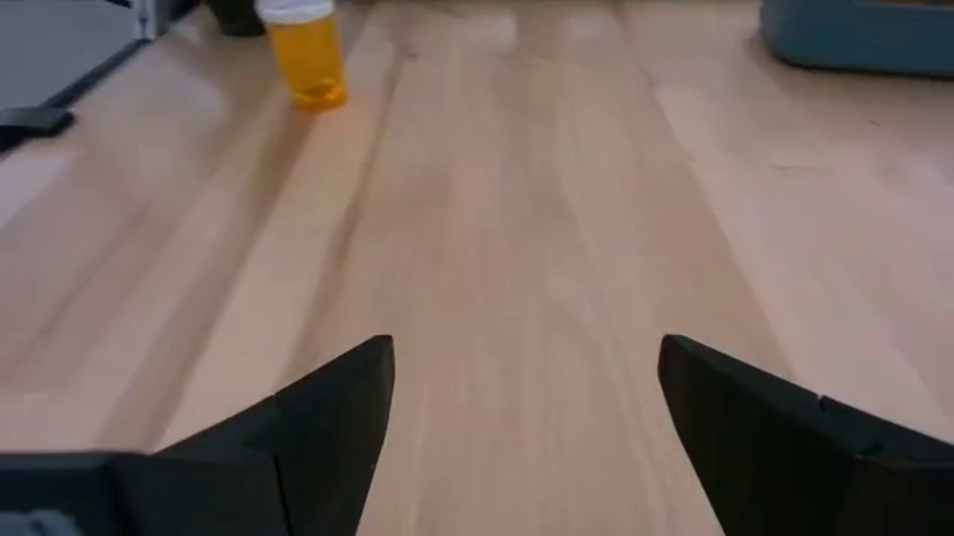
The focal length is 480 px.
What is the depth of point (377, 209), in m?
0.257
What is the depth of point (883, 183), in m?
0.267
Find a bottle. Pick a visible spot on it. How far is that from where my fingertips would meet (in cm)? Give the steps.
Where the fingertips would meet: at (526, 352), depth ~ 10.9 cm
Bottle: at (316, 72), depth ~ 31.6 cm
Forward = object depth - fingertip depth = 31.6 - 10.9 = 20.7 cm
Right of the fingertips ~ -11.8 cm
Down from the fingertips ~ -14.9 cm
Straight-line distance = sqrt(forward**2 + right**2 + down**2) = sqrt(20.7**2 + (-11.8)**2 + (-14.9)**2) = 28.1 cm
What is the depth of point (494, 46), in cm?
40.5
